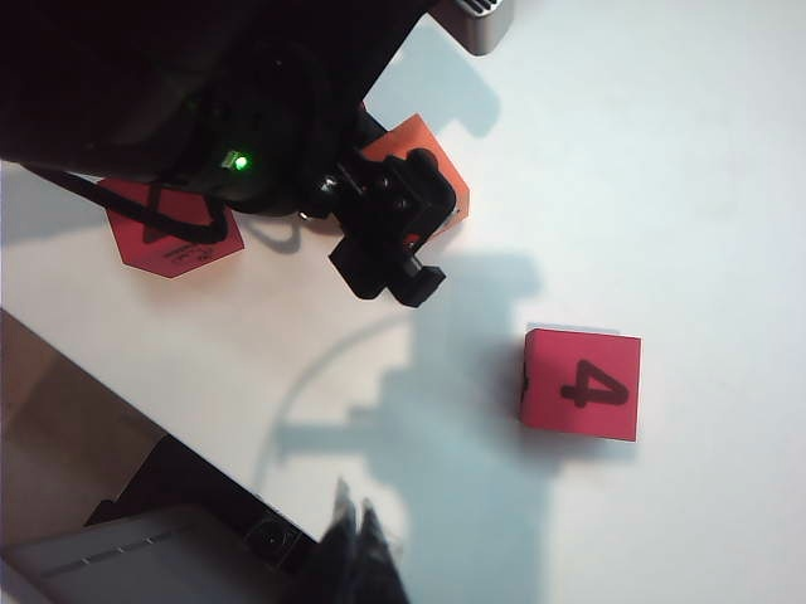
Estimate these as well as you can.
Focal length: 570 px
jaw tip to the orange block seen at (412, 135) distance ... 9.5 inches
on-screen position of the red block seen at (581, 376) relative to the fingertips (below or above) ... Above
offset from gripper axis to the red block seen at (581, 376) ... Right: 3.5 inches; down: 3.8 inches
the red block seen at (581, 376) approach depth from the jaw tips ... 6.2 inches
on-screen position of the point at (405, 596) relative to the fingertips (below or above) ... Below
